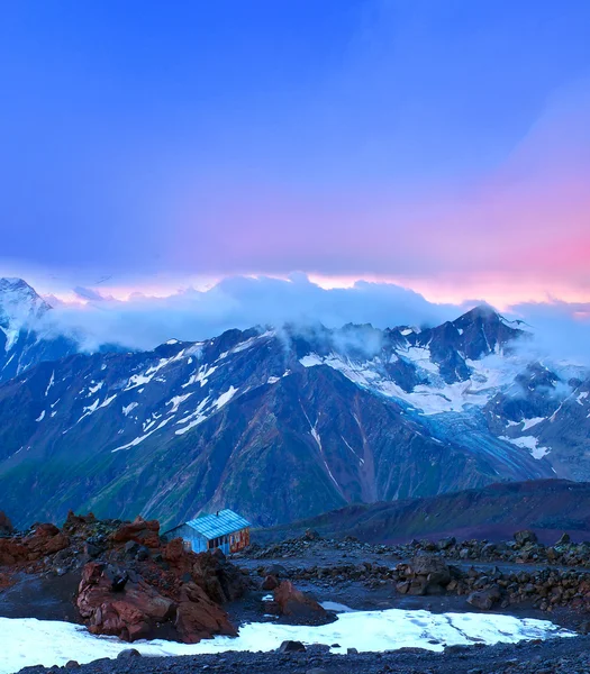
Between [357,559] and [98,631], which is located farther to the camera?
[357,559]

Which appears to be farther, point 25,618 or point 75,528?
point 75,528

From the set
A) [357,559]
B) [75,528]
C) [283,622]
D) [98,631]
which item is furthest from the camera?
[357,559]

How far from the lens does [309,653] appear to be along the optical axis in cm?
2712

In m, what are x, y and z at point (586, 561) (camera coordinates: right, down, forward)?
(19.07, 14.69, 48.69)

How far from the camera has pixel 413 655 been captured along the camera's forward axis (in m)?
27.5

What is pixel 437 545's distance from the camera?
58781 mm

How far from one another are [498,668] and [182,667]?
32.5ft

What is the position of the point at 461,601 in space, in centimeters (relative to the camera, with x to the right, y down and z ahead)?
(897, 1427, 4006)

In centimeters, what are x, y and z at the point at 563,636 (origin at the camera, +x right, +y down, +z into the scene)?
(1185, 1321, 3278)

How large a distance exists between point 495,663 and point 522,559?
2970 cm

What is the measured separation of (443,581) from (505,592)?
3.70 metres

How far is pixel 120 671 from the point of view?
23.2 m

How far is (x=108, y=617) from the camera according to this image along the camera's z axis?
95.1 feet

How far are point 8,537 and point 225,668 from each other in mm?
25528

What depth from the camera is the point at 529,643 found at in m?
29.7

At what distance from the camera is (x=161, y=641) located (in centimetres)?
2808

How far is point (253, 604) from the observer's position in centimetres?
3688

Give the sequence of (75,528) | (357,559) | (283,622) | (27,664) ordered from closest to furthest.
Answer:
(27,664) < (283,622) < (75,528) < (357,559)

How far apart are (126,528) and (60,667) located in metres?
14.6

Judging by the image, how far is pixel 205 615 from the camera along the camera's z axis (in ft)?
101

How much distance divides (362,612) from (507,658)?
12.7 m

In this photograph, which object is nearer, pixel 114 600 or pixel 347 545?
pixel 114 600
